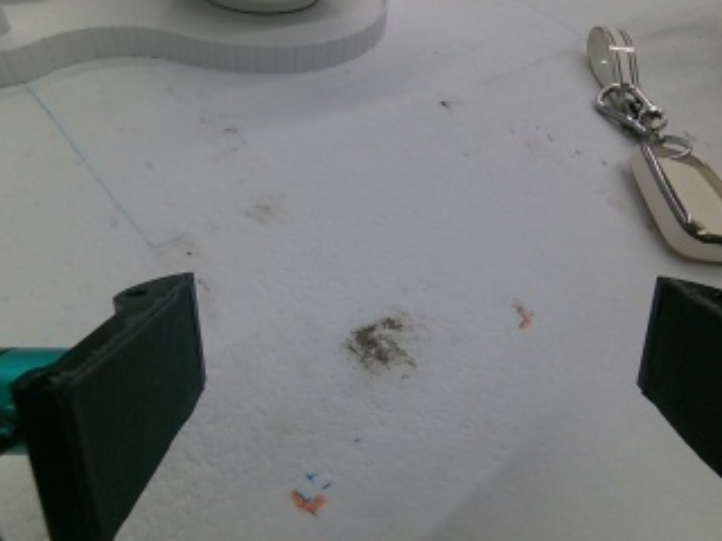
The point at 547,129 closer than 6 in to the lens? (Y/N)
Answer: N
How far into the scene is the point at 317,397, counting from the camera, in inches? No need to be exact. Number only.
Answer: 6
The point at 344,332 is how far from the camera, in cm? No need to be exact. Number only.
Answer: 17
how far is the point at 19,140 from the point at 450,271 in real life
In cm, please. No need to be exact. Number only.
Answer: 19
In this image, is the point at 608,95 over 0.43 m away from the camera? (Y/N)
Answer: N
